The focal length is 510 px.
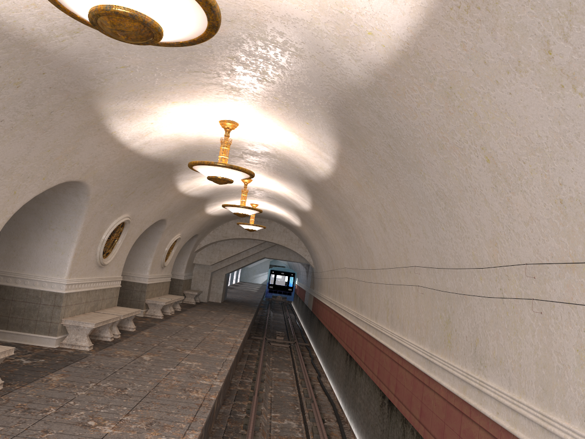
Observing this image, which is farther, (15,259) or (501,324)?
(15,259)

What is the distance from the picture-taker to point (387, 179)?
579 cm

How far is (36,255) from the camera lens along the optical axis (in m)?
9.19

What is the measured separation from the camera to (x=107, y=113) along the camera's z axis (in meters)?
6.50

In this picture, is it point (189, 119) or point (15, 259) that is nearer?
point (189, 119)

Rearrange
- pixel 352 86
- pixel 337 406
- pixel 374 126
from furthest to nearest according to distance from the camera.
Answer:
pixel 337 406, pixel 374 126, pixel 352 86

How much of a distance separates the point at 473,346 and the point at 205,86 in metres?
4.19

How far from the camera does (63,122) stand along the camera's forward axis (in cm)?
610

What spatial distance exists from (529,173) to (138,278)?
13628 mm

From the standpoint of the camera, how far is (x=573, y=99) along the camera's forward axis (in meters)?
2.42

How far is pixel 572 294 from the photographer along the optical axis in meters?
2.97

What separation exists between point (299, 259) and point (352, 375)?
44.4ft

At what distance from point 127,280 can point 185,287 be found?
6.95 m

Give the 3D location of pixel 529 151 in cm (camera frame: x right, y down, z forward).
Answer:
(138, -40, 296)

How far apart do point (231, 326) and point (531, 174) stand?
13.5 metres

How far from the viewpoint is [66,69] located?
16.8ft

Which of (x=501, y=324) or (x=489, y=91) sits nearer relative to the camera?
(x=489, y=91)

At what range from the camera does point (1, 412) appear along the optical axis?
17.8ft

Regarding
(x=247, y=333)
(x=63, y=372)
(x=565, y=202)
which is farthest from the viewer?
(x=247, y=333)

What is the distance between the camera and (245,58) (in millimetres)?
5172

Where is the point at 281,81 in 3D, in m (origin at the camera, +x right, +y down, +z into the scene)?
(-0.12, -1.49, 5.47)

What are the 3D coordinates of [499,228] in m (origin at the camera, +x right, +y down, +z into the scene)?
(1.52, 0.07, 3.71)

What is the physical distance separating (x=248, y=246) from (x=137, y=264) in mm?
8058
